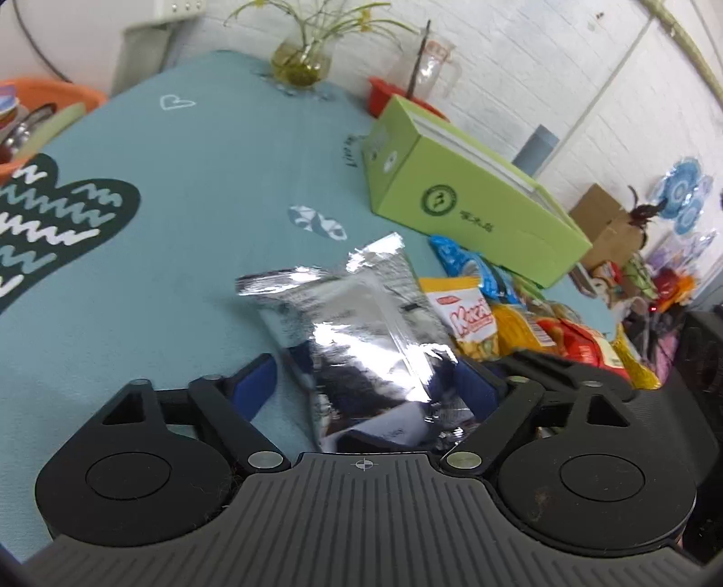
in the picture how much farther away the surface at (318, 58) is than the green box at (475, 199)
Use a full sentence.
With the green box at (475, 199) set to zero depth, the surface at (318, 58) sits at 18.8 cm.

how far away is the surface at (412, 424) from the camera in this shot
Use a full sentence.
The surface at (412, 424) has a depth from the camera of 13.0 cm.

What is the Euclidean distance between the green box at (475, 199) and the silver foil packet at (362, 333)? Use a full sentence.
Taking depth into account, the green box at (475, 199) and the silver foil packet at (362, 333) are 23.0 cm apart.

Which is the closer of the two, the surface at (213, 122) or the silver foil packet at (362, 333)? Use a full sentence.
Looking at the surface at (213, 122) and the silver foil packet at (362, 333), what sits nearer the lens is the silver foil packet at (362, 333).

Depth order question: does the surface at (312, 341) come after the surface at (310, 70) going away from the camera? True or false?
False

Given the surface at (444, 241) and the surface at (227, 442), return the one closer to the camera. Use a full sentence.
Of the two, the surface at (444, 241) and the surface at (227, 442), the one nearest the camera is the surface at (227, 442).

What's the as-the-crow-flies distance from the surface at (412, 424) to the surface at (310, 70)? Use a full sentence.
The distance from the surface at (412, 424) to the surface at (310, 70) is 58.6 cm.

